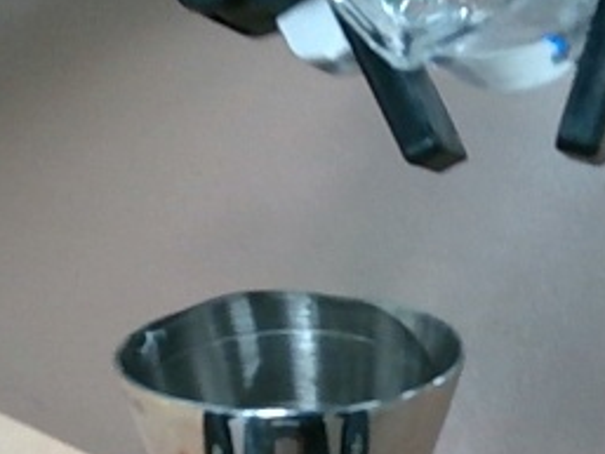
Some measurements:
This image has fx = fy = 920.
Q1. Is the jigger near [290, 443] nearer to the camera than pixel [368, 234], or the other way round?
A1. the jigger near [290, 443]

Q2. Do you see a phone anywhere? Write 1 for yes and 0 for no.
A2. 0

